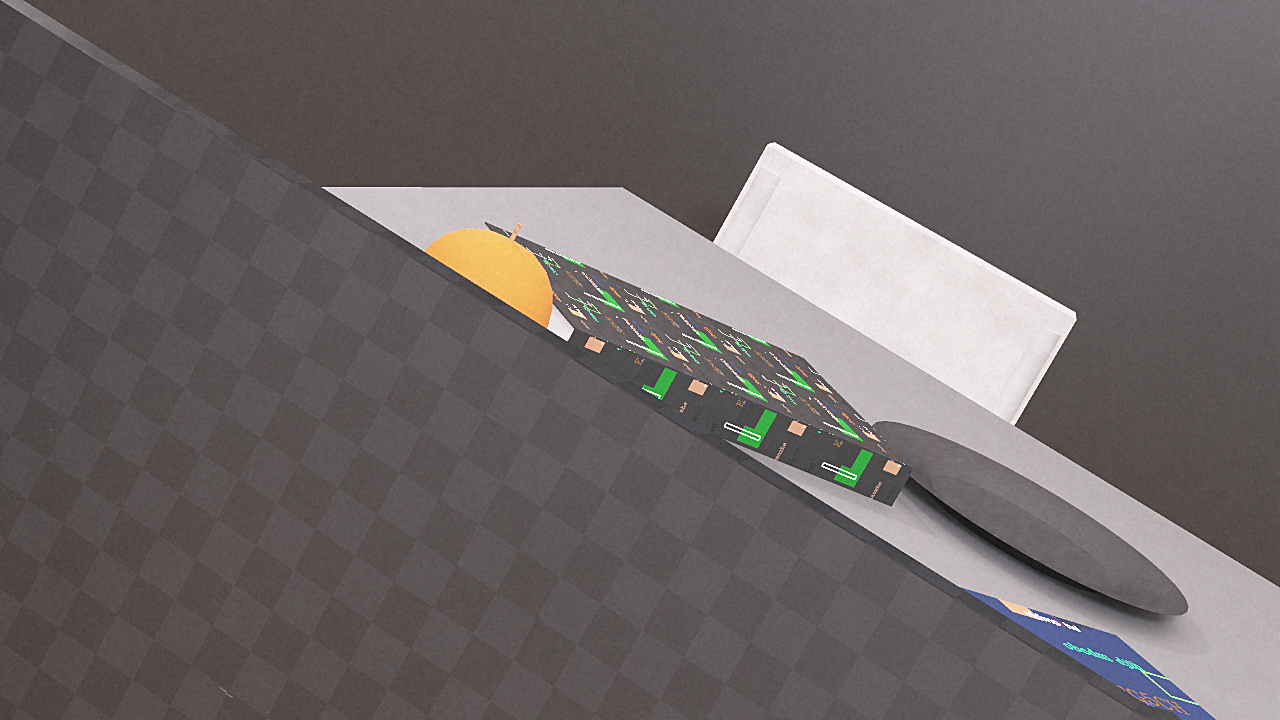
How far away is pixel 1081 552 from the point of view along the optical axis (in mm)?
1903

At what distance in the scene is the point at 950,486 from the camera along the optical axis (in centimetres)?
188.4

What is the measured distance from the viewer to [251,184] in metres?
1.06

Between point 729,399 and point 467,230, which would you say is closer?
point 467,230

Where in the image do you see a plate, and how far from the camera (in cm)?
(1031, 521), 191.2 cm

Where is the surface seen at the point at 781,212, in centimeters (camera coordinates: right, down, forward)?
(16.9, -17.6, 358.0)

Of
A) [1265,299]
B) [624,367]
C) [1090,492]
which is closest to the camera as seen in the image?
[624,367]

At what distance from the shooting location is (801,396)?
1.79m

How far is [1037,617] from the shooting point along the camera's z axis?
53.67 inches

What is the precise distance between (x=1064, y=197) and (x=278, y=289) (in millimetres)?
3613

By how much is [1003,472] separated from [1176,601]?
16.0cm

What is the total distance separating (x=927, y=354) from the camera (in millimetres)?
3578

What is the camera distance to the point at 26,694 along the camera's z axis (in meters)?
1.10

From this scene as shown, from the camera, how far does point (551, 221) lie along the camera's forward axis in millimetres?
2037

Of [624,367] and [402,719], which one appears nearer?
[402,719]

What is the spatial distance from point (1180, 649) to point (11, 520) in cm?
90.9

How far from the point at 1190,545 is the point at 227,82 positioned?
287.4 cm

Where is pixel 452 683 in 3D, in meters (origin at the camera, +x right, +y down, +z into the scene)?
(-0.065, 0.113, 1.049)
